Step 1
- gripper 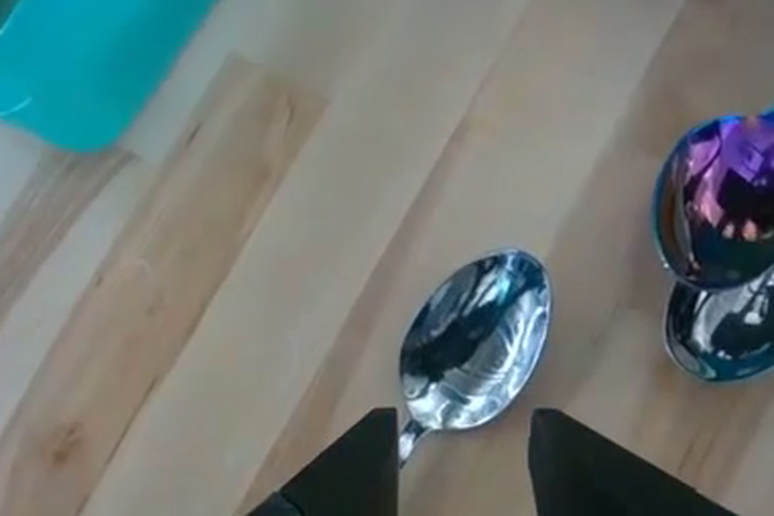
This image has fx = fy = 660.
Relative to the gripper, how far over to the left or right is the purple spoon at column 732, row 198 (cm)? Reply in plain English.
Roughly 7.9 centimetres to the right.

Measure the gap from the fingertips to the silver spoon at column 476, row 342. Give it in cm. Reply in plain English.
The gap is 8.9 centimetres.

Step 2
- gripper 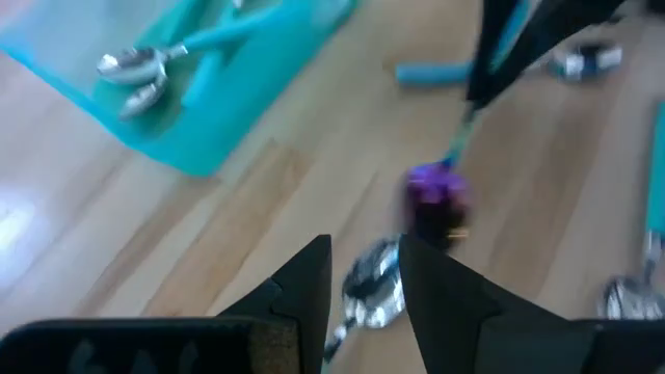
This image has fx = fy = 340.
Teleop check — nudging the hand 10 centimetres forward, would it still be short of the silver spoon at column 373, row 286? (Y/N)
N

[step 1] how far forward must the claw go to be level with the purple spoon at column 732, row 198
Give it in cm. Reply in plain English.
About 8.4 centimetres.

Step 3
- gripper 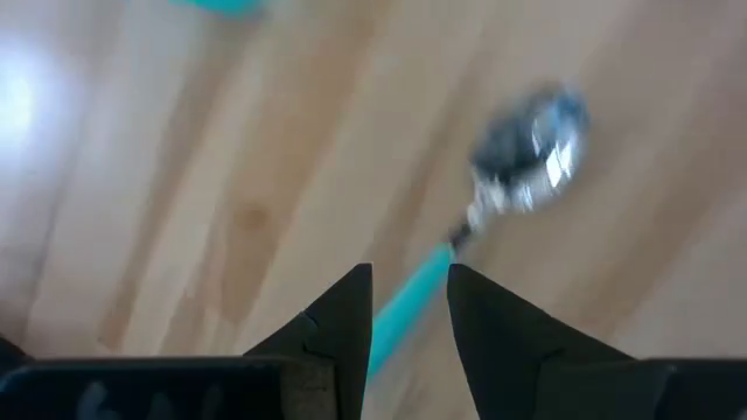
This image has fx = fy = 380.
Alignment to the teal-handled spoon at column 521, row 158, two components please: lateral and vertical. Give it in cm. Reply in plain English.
5.8 centimetres to the right and 1.9 centimetres up should do it.

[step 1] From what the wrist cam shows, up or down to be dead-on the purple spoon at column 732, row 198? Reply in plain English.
Should be up.

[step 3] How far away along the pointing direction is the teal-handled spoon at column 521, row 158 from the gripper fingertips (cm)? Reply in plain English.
8.1 centimetres ahead.

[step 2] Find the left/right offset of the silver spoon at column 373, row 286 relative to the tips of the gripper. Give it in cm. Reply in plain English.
1.4 centimetres to the right.

